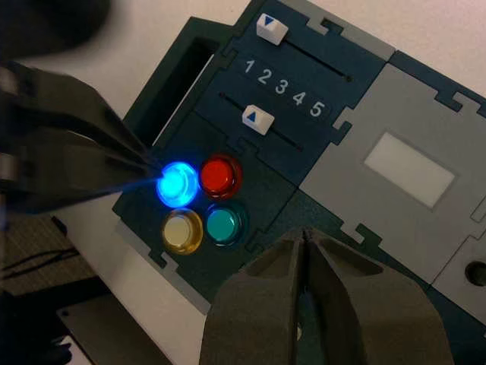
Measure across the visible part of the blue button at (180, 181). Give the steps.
Physical span ≈ 3.3 cm
Edges: (161, 201), (193, 168)
Span in pixels = sqrt((193 - 161)^2 + (201 - 168)^2) = 46 px
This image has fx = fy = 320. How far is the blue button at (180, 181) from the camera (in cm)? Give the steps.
Depth = focal length * physical span / span in pixels = 320 * 3.3 / 46 = 23.0 cm
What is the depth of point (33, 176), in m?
0.121
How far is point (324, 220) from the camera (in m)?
0.205
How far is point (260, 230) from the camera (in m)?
0.214
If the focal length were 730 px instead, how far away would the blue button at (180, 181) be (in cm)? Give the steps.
Depth = focal length * physical span / span in pixels = 730 * 3.3 / 46 = 52.4 cm
